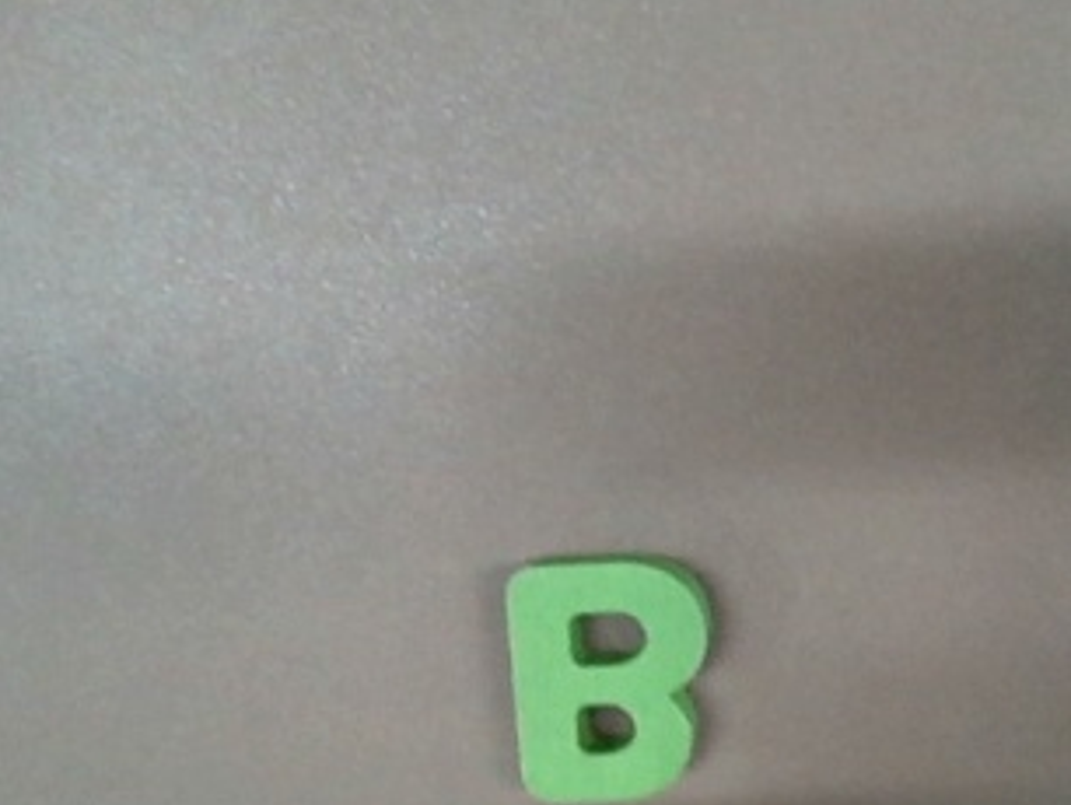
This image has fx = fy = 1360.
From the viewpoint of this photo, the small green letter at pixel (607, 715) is 179 millimetres away.
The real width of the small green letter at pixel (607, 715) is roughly 22 millimetres.
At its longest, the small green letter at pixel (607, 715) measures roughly 32 millimetres.
